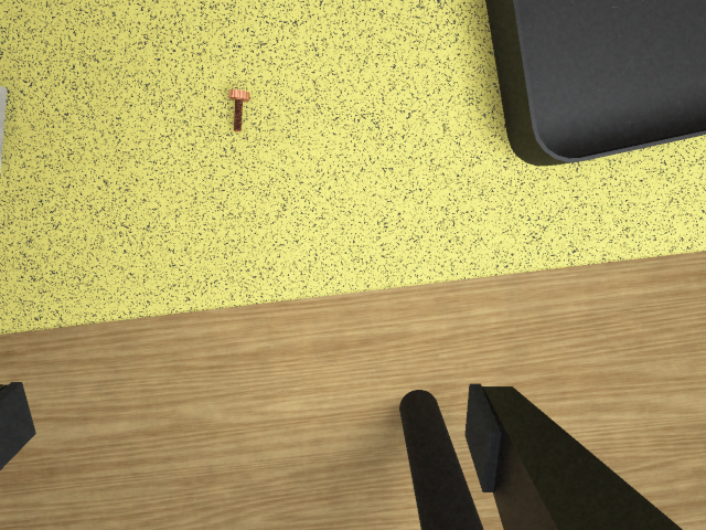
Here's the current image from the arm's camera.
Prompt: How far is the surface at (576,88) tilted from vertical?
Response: around 90°

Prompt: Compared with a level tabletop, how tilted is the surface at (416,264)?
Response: around 0°

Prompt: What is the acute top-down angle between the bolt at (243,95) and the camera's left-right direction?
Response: around 85°

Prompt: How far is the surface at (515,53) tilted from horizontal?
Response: around 89°

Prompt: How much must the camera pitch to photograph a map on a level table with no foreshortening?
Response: around 9°

